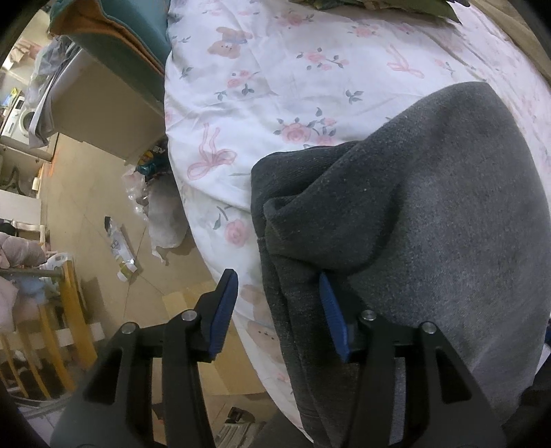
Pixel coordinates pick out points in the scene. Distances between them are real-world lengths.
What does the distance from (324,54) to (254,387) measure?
76.3cm

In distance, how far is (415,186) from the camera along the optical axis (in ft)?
0.314

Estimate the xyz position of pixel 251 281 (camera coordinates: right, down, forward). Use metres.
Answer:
(-0.019, 0.046, 0.162)

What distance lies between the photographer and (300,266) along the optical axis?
0.358 ft

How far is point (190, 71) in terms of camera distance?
7.41 inches

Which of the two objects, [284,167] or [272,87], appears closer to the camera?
[284,167]

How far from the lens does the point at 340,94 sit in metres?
0.168

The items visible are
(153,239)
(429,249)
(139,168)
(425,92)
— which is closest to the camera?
(429,249)

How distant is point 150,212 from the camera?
615 millimetres

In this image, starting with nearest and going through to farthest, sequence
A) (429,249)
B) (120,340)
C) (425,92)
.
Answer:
1. (120,340)
2. (429,249)
3. (425,92)

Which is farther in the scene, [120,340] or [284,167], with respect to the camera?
[284,167]

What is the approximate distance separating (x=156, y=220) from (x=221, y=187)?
1.884 feet

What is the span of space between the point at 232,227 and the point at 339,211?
0.097m

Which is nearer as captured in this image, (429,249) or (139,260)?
(429,249)

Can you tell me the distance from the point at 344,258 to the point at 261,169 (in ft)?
0.236

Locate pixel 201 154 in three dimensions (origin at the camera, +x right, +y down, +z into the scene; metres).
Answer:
(-0.068, -0.061, 0.176)

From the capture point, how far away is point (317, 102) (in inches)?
6.74

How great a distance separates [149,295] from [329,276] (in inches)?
33.50

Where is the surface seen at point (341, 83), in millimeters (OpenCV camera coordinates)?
(64, -138, 170)

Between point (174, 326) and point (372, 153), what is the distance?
0.111 m

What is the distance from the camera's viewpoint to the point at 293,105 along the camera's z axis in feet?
0.573

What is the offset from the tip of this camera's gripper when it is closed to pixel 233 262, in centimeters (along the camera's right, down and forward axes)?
(-3.5, -0.3, 3.6)

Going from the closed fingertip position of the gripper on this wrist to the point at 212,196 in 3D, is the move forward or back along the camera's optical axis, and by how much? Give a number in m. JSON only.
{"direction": "forward", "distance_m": 0.041}

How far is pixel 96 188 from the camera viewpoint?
84.6cm

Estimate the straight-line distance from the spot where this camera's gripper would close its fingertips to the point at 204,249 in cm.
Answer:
7.8

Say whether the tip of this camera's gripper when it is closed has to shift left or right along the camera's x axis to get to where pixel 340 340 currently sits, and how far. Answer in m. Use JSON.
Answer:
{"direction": "right", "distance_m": 0.025}

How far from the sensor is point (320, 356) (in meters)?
0.100
